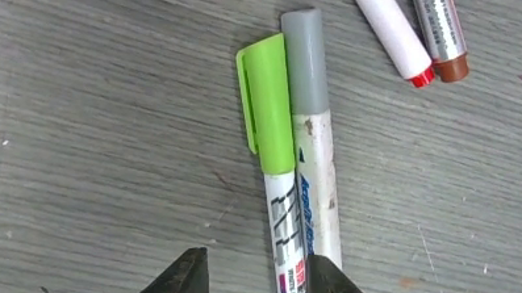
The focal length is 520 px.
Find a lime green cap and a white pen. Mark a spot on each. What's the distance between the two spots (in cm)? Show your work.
Lime green cap: pixel (263, 70), depth ≈ 15.1 cm
White pen: pixel (301, 25), depth ≈ 15.0 cm
Gap in the image plane ≈ 1.7 cm
Depth gap = 15.1 − 15.0 = 0.1 cm
Distance = √(gap in the image plane² + depth gap²) = √(1.7² + 0.1²) = 1.7 cm
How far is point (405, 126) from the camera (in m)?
0.174
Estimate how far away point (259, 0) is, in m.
0.154
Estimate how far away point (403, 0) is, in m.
0.160
